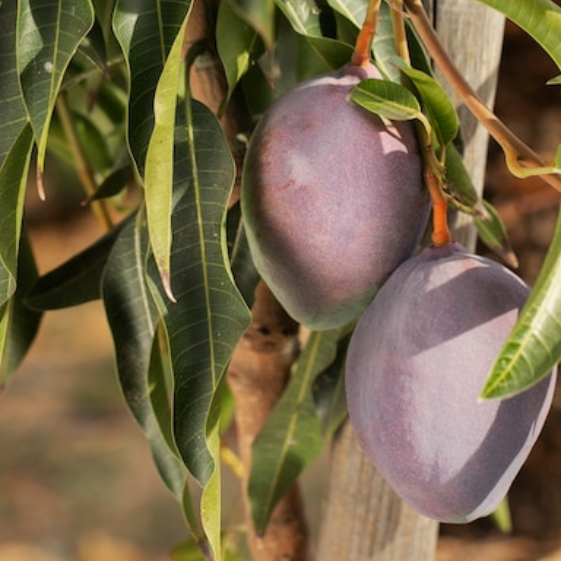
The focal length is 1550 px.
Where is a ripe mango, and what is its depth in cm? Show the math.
Location: (441, 384)
Edge pixels: (433, 247), (450, 522)
Apparent span = sqrt((450 - 433)^2 + (522 - 247)^2) = 276 px
True span: about 11.2 cm
Depth = focal length * true span / apparent span = 1550 * 11.2 / 276 = 62.9 cm
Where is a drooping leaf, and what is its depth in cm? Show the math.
Location: (202, 282)
Edge pixels: (199, 478), (202, 107)
Apparent span = sqrt((202 - 199)^2 + (478 - 107)^2) = 371 px
True span: about 15.4 cm
Depth = focal length * true span / apparent span = 1550 * 15.4 / 371 = 64.3 cm
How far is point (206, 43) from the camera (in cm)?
71.9
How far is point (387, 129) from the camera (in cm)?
65.2
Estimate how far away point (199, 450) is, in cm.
63.2
